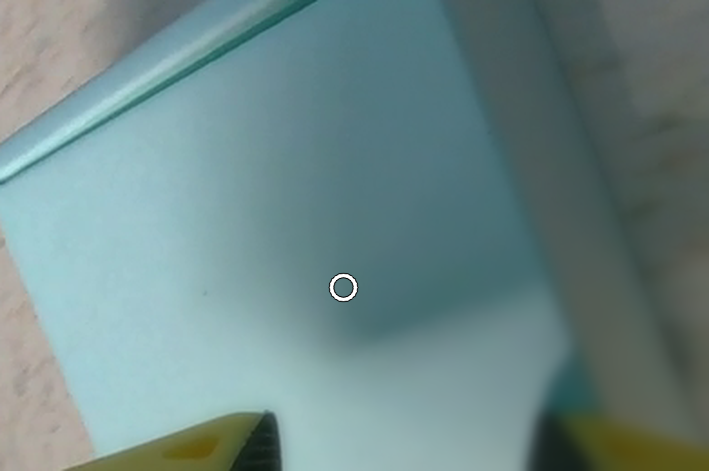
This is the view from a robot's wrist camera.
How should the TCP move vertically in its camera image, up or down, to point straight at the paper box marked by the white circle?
up
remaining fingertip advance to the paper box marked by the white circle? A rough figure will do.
around 2 centimeters
